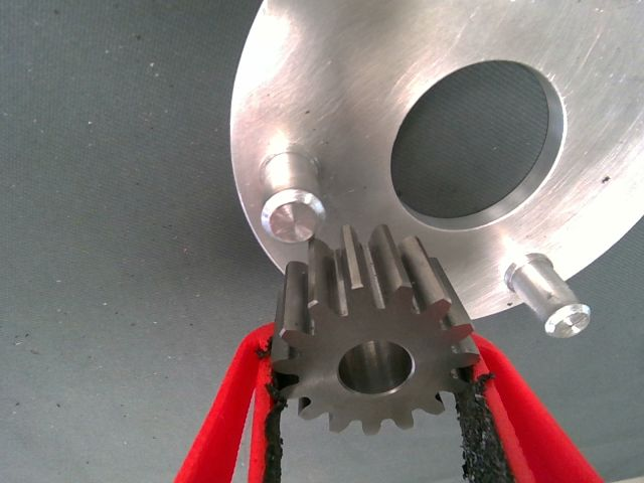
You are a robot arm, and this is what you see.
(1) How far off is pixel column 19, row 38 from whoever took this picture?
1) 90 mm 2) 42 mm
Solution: 1)
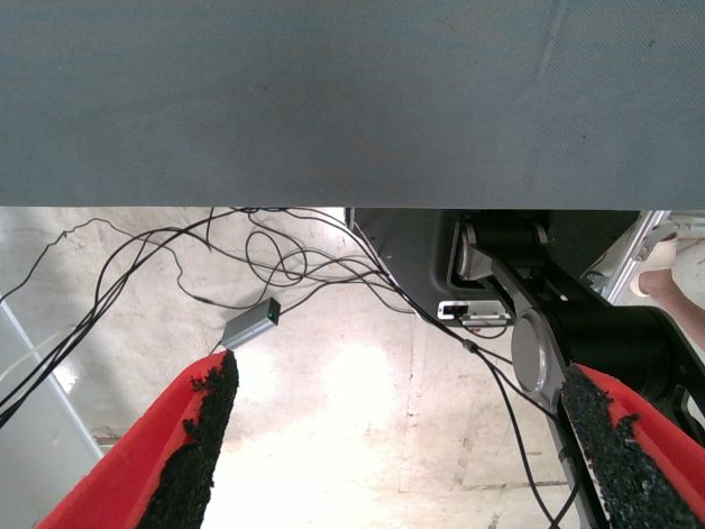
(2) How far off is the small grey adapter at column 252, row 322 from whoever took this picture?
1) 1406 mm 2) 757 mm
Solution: 1)
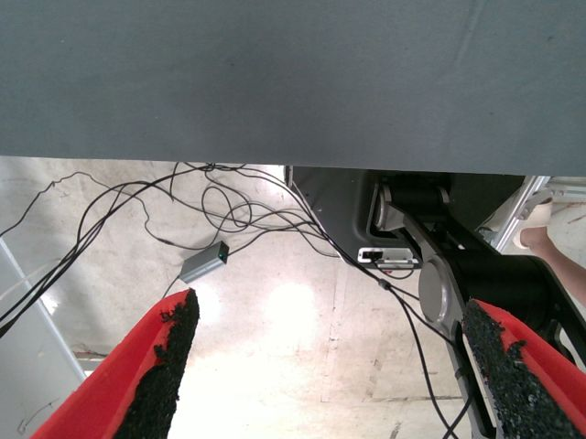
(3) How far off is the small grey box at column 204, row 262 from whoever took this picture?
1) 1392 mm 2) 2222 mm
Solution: 1)
